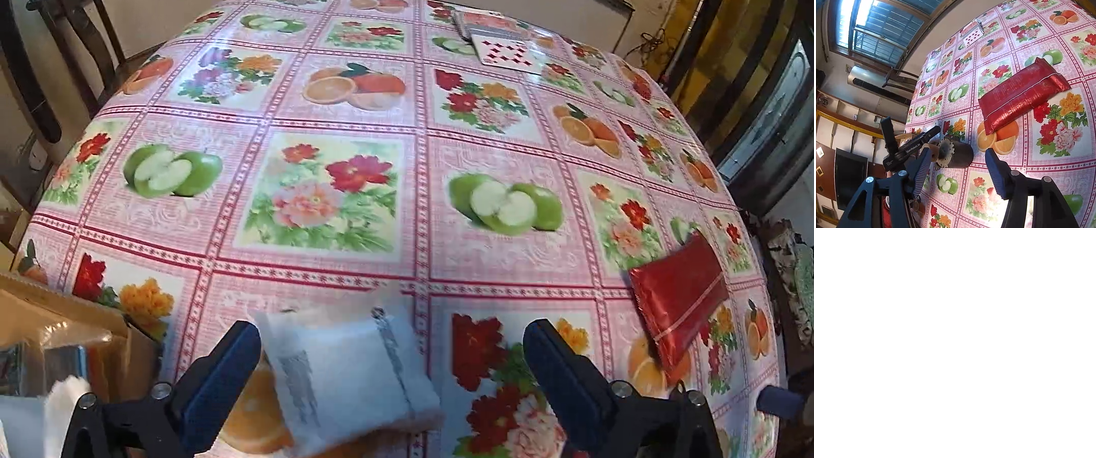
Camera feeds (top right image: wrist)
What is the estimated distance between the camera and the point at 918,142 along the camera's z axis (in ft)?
0.823

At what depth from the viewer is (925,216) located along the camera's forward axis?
10.01 inches

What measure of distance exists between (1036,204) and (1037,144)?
120 mm

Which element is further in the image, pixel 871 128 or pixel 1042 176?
pixel 871 128

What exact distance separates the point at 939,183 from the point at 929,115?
0.253 metres

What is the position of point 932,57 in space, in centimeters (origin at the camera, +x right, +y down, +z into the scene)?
(-14.5, -34.1, 65.0)

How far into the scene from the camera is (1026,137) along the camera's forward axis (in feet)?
0.523

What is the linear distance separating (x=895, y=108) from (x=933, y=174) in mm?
2290

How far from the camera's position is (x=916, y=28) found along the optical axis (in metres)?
1.291

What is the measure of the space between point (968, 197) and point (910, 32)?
193.4cm

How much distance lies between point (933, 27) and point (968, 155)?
1404mm

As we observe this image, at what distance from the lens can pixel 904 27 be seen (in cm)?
125.7

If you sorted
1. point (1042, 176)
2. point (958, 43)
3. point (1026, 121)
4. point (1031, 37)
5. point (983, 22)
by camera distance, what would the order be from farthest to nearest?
point (958, 43) → point (983, 22) → point (1031, 37) → point (1026, 121) → point (1042, 176)

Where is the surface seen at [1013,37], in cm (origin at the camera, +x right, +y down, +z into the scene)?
(15.1, -20.4, 23.6)

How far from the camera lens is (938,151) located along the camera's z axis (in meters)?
0.205

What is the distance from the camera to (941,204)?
0.236 metres

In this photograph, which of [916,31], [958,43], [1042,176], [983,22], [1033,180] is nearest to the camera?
[1033,180]

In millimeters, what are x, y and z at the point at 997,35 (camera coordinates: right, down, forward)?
(125, -241, 291)

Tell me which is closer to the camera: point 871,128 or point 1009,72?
point 1009,72

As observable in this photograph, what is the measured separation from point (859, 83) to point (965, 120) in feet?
6.959

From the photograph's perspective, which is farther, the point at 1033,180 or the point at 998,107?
the point at 998,107

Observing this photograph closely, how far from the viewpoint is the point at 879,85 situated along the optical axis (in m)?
1.689

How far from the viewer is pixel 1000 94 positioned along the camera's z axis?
19.9cm
